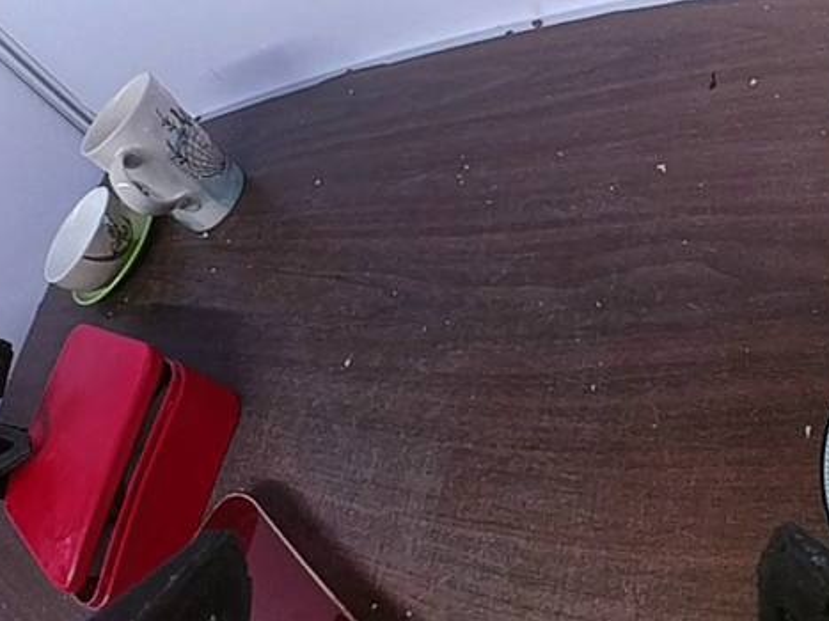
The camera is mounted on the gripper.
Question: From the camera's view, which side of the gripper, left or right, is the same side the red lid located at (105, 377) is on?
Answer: Left.

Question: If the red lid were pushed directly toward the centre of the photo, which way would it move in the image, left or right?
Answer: Right.

